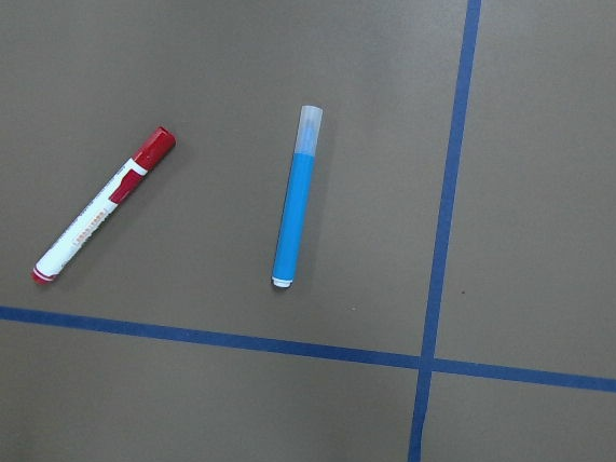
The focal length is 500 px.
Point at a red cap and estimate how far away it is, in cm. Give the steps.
Location: (156, 146)
Edges: (140, 164), (169, 132)
Size in pixels = √((169 − 140)² + (164 − 132)²) = 43 px
Real size ≈ 3.1 cm
Distance = focal length × real size ÷ size in pixels = 500 × 3.1 ÷ 43 = 36.0 cm
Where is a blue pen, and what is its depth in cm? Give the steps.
Location: (310, 116)
Edges: (281, 287), (312, 106)
Size in pixels = √((312 − 281)² + (287 − 106)²) = 184 px
Real size ≈ 13.3 cm
Distance = focal length × real size ÷ size in pixels = 500 × 13.3 ÷ 184 = 36.1 cm
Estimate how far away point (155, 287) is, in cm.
37.2
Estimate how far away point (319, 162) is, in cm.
37.2
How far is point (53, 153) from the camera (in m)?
0.371
